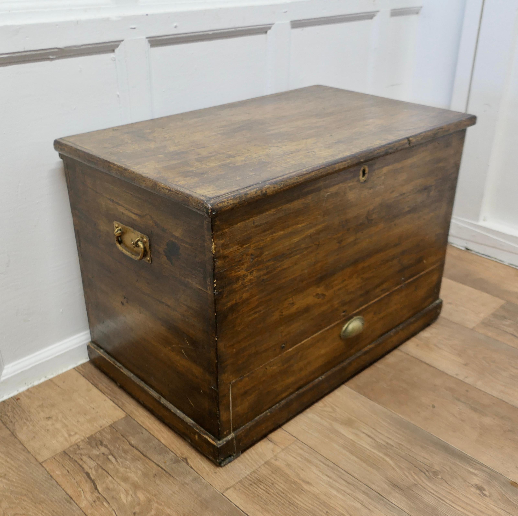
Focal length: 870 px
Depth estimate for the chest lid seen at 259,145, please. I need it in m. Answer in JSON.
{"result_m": 2.04}
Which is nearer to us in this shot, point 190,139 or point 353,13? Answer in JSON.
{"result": "point 190,139"}
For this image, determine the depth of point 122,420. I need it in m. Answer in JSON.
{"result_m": 2.15}
